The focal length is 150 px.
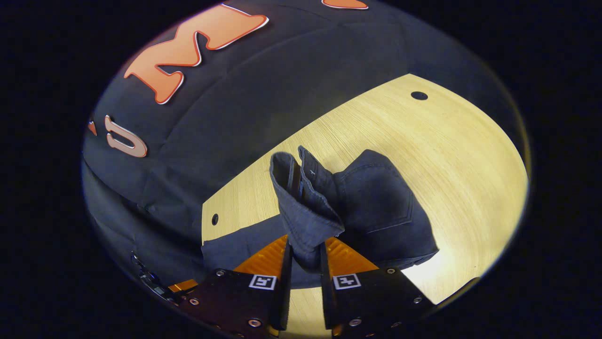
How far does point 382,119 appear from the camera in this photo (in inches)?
11.80

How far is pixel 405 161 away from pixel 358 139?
12.2cm

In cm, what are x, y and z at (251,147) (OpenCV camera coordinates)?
(-16.2, -9.7, 45.9)

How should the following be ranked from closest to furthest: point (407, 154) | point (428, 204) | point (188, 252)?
point (428, 204) → point (407, 154) → point (188, 252)

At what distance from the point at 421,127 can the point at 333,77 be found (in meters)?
0.267

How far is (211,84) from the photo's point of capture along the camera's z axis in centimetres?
24.1

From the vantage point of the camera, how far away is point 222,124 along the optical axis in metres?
0.353

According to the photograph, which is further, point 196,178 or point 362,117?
point 196,178

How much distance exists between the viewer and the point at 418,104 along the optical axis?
0.838 ft

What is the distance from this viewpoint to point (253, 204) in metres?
0.413

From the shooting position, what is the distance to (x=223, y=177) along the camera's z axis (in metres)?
0.557

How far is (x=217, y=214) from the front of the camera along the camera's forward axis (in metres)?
0.500

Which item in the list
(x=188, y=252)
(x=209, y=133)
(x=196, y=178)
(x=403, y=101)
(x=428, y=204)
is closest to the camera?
(x=428, y=204)

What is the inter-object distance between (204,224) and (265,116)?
0.584 m

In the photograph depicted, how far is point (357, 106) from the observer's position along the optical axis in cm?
36.4

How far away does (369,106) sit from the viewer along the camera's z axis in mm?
341

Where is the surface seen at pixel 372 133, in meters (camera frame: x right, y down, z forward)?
(0.159, -0.102, 0.299)

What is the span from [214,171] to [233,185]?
0.100 meters

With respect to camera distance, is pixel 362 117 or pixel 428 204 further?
pixel 362 117

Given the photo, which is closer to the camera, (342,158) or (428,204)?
(428,204)

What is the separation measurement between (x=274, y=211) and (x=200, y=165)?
0.349m

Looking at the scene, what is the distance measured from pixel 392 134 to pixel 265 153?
393 mm

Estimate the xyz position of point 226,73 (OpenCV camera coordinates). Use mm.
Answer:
(-172, -257, 234)
